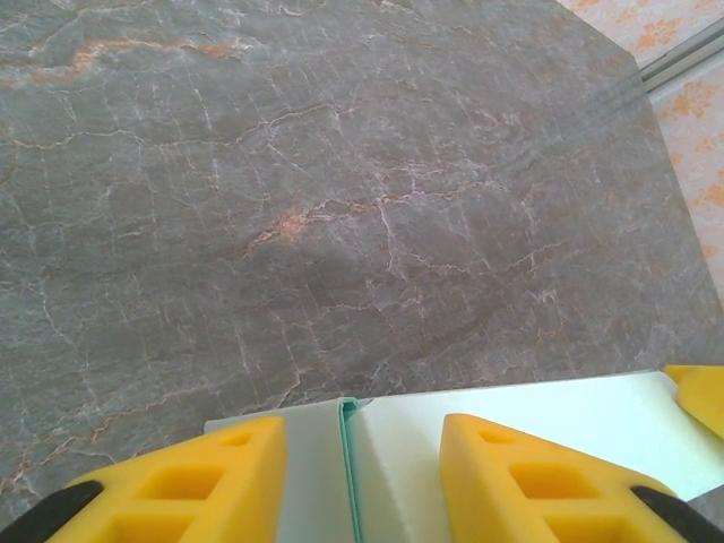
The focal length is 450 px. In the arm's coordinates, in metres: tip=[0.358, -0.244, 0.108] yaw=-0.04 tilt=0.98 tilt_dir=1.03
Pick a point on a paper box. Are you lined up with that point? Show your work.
Paper box: at (396, 454)
Going straight down, the gripper lands at: (362, 437)
Error right in the picture ≈ 0.004 m
Error up in the picture ≈ -0.003 m
Picture right, in the arm's axes = (cos(yaw), sin(yaw)) = (cos(-0.04), sin(-0.04)) = (0.999, -0.040)
Picture up, in the arm's axes = (-sin(yaw), cos(yaw)) = (0.040, 0.999)
Move = error right · picture right + error up · picture up = 0.004 · (0.999, -0.040) + (-0.003) · (0.040, 0.999) = (0.004, -0.003) m
Target = tip + move = (0.358, -0.244) + (0.004, -0.003) = (0.362, -0.247) m
Distance to move = √(0.004² + (-0.003)²) = 0.005 m
Lined up (within 0.02 m)? 0.005 < 0.02, so yes
